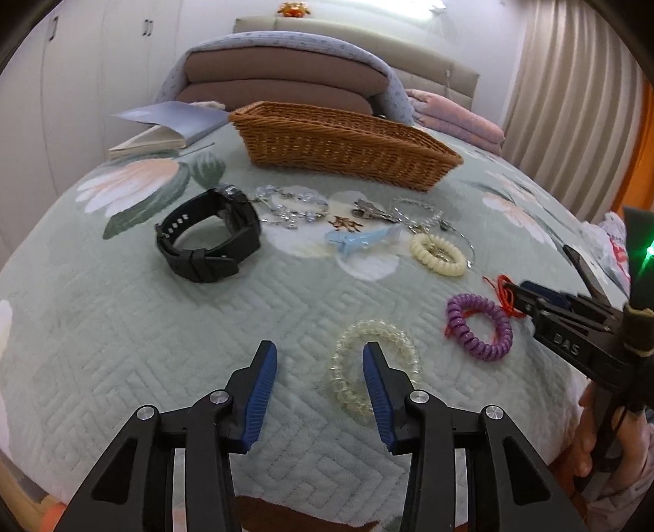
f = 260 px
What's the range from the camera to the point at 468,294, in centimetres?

16.2

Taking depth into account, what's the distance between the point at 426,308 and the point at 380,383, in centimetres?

8.8

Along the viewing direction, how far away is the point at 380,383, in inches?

3.4

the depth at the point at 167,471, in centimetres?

4.9

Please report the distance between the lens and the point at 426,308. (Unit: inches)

6.3

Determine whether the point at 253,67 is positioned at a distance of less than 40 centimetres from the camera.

Nope.

